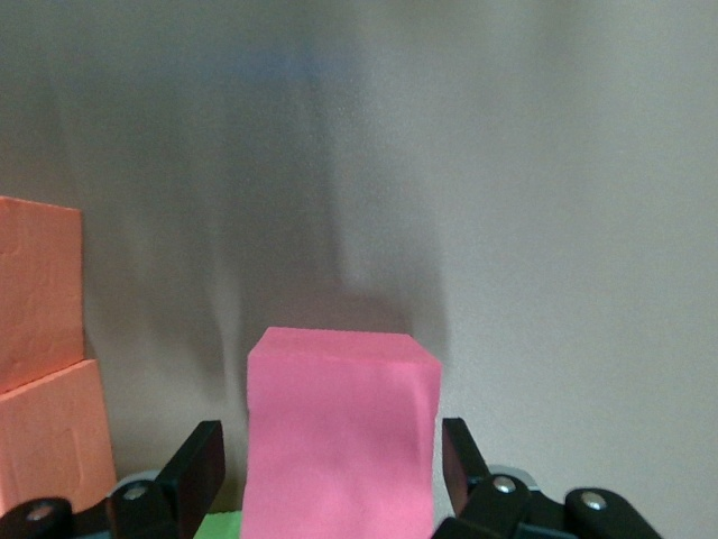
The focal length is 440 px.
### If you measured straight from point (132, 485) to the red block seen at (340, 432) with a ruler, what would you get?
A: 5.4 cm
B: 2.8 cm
A

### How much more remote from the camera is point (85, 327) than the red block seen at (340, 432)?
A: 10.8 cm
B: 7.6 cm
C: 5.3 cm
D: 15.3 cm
C

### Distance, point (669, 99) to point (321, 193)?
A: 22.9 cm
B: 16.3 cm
B

